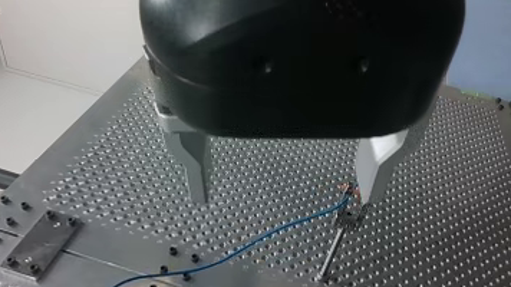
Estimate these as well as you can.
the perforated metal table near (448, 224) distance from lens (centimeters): 68.6
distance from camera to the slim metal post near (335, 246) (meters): 0.523
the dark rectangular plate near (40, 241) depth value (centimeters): 55.2
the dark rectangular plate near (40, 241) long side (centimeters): 9.5
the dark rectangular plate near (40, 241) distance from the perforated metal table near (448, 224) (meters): 0.589
